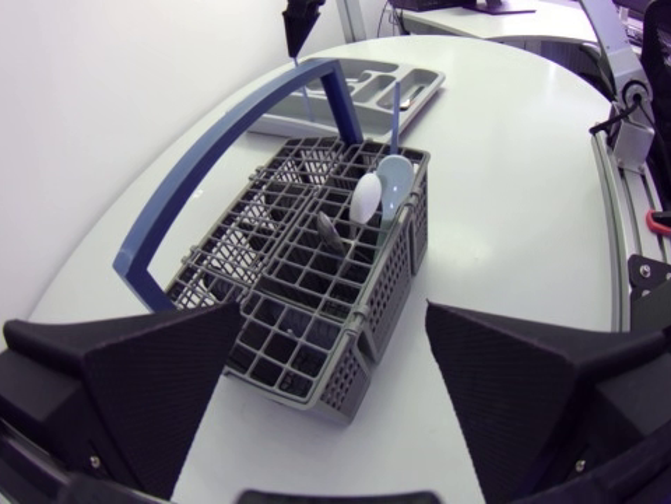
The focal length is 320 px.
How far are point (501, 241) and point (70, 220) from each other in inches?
30.81

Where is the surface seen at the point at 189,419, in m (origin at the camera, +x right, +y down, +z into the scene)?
(-0.038, 0.044, 0.068)

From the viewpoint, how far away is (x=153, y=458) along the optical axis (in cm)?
5.0

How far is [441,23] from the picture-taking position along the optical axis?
2.956 ft

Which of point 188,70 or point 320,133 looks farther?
point 188,70

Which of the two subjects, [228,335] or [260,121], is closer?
[228,335]

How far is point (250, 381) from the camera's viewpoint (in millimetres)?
164

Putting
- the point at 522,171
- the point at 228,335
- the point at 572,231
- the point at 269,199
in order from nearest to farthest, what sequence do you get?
the point at 228,335, the point at 269,199, the point at 572,231, the point at 522,171

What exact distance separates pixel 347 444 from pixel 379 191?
8.14 inches

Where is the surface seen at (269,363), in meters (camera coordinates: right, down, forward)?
(-0.038, 0.064, 0.173)

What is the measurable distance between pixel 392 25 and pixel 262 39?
31.47 inches

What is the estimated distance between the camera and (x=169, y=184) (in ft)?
0.427

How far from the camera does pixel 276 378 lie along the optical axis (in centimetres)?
17.1

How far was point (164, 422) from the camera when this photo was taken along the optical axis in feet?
0.189

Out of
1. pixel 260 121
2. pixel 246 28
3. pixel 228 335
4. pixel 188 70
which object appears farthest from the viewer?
pixel 246 28

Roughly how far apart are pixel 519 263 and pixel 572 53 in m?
1.532

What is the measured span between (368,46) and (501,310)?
870 mm

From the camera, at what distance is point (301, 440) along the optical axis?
0.244m

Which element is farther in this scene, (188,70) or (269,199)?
(188,70)

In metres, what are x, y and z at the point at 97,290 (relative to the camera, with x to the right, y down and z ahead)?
(-0.401, 0.073, 0.423)

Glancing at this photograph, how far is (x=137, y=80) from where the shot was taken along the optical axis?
1.798ft

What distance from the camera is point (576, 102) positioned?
1.464 ft

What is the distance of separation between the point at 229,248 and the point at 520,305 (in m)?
0.271
